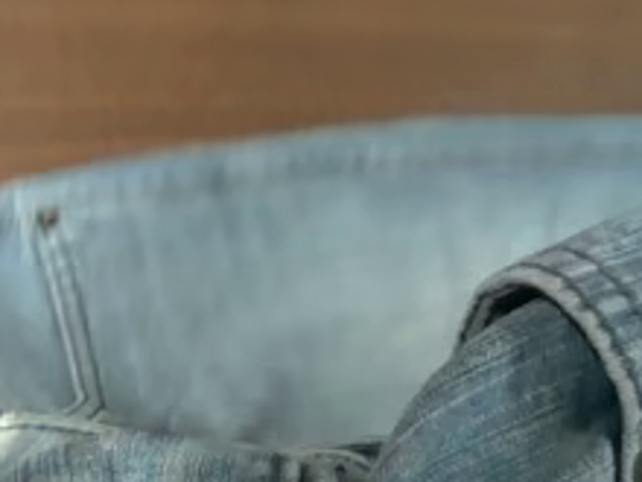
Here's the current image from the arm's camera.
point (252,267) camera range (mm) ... 366
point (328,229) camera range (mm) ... 376
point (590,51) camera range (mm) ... 503
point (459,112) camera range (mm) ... 466
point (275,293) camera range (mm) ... 361
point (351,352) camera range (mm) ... 354
